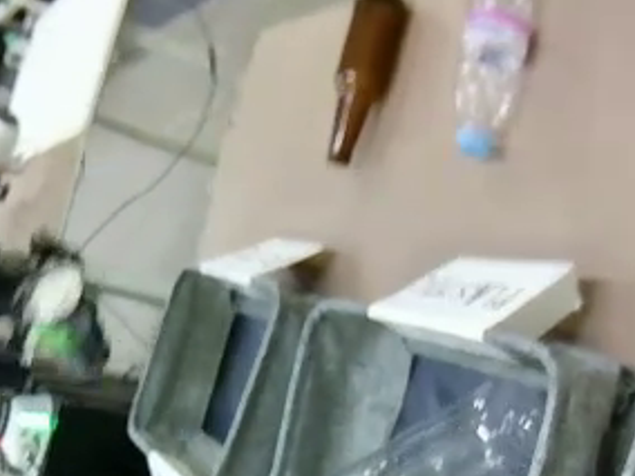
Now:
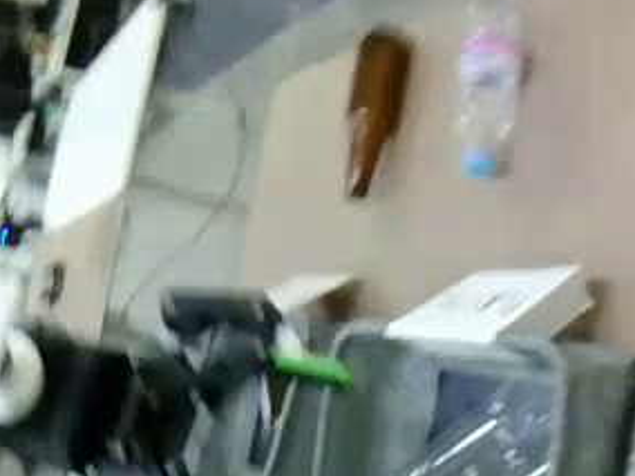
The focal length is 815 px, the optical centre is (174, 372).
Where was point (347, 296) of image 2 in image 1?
[320, 266]
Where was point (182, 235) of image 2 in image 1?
[139, 177]
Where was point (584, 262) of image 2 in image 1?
[577, 261]
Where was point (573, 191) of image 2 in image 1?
[569, 184]
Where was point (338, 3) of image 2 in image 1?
out of view
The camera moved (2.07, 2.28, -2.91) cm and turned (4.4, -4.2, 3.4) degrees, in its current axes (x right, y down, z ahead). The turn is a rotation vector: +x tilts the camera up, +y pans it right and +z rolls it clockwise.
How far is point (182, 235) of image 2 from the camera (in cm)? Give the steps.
In image 1: (139, 177)
Lens distortion: small
With the camera's turn undone = (139, 177) rotated by (-4.4, 4.2, -3.4) degrees = (189, 243)
Shift in y = 243 - 235 = 8 px, too small to triangulate
Estimated depth ≈ 266.3 cm
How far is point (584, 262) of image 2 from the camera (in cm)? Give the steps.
In image 1: (577, 261)
Lens distortion: too large to triangulate
Estimated depth ≈ 55.7 cm
